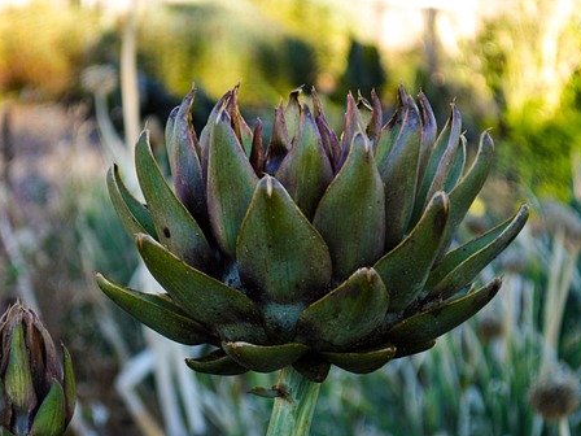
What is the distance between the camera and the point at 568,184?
13.4ft

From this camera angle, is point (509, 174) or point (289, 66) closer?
point (509, 174)

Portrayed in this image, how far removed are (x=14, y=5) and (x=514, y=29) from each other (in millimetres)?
5455

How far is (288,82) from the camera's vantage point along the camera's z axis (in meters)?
7.99

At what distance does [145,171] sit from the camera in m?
0.33

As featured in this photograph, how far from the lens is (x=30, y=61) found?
27.6 ft

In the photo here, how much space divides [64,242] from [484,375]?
1.51m

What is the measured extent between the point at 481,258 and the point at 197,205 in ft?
0.33

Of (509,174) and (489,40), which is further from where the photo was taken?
(489,40)

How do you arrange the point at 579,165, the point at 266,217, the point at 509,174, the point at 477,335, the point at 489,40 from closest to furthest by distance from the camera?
the point at 266,217
the point at 477,335
the point at 579,165
the point at 509,174
the point at 489,40

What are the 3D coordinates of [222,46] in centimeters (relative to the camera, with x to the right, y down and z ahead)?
(-58, -146, 816)

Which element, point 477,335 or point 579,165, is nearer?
point 477,335

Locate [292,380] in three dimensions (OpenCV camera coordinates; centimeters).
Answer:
(0, 6, 33)

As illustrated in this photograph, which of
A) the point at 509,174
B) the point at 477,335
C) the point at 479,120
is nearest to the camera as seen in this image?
the point at 477,335

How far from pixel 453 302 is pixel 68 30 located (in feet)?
28.6

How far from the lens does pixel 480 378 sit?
4.94 feet

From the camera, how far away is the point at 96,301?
7.50 feet

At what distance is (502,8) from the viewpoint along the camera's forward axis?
7.09 metres

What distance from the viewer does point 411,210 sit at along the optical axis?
0.33m

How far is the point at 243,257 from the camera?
315 mm

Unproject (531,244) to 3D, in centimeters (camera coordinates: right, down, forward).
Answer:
(46, 5, 184)

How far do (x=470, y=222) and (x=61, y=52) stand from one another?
747cm

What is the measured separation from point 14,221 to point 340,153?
2.38 metres
